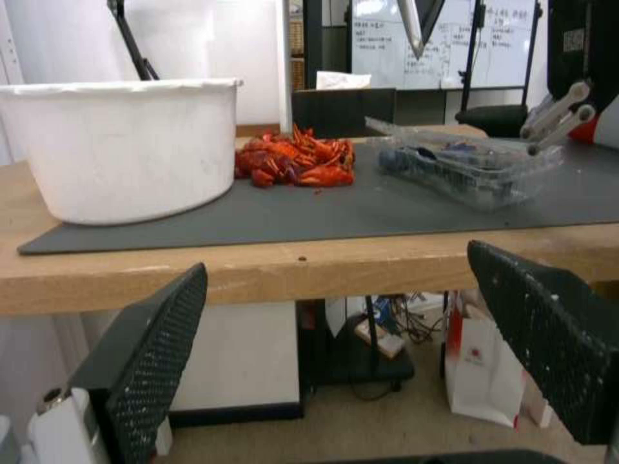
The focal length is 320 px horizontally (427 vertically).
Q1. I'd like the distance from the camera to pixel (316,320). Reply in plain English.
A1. Along the camera's viewing axis, pixel (316,320) is 117.5 centimetres out.

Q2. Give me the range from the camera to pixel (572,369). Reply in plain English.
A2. The camera's distance to pixel (572,369) comes out to 7.2 centimetres.

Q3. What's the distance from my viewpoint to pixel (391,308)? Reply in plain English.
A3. Pixel (391,308) has a depth from the camera of 147.2 centimetres.

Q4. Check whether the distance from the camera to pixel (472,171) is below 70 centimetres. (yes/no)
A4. Yes.

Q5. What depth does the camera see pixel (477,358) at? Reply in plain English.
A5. Looking through the camera, pixel (477,358) is about 103.1 centimetres away.

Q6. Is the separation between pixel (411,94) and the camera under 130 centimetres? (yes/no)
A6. No.

